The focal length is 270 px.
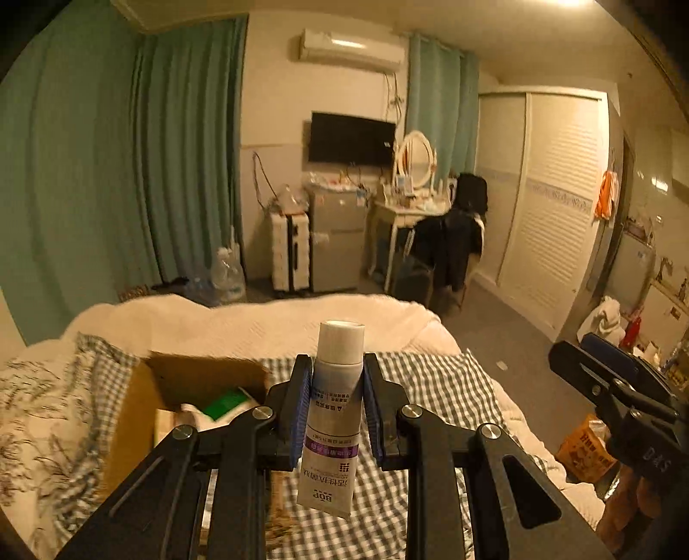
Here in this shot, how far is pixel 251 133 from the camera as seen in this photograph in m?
1.723

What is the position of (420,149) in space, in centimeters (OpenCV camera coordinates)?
(76.6, -129.4, 200.8)

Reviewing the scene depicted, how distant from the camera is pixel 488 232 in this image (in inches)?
88.59

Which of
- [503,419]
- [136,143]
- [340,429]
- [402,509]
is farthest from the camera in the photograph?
[136,143]

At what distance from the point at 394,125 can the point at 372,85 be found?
42.0 cm

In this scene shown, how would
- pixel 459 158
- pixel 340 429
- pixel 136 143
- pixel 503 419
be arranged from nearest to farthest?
pixel 340 429, pixel 503 419, pixel 136 143, pixel 459 158

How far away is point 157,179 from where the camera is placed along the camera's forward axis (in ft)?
5.464

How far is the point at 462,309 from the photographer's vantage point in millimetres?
1994

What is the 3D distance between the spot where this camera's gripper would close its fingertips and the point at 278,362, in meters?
0.454

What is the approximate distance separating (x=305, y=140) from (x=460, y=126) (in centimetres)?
152.4

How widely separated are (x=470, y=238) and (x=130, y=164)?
8.337ft

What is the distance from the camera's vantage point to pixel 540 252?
1.677 m

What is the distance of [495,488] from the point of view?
0.043 m

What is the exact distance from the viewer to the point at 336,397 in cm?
10.2

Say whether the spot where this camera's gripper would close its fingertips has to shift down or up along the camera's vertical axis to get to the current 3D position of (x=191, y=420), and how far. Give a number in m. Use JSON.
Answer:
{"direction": "down", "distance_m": 0.152}

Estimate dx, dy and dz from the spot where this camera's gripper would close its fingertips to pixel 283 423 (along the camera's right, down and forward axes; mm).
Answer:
(-15, 5, -57)

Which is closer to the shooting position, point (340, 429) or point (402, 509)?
point (340, 429)

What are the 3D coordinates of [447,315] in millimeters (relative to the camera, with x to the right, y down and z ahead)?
(878, 155, 1929)

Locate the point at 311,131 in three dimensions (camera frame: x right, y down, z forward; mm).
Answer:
(-178, -1265, 1769)

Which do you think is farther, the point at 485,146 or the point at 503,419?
the point at 485,146

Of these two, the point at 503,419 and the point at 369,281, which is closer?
the point at 503,419

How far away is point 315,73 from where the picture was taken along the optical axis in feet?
5.142

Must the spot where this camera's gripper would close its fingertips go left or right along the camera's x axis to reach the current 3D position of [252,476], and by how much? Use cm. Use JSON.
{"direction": "left", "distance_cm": 1.9}

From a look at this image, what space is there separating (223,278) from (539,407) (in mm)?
2165

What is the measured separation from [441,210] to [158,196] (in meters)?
2.378

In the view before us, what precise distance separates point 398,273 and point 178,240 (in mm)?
1904

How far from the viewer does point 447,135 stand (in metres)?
2.003
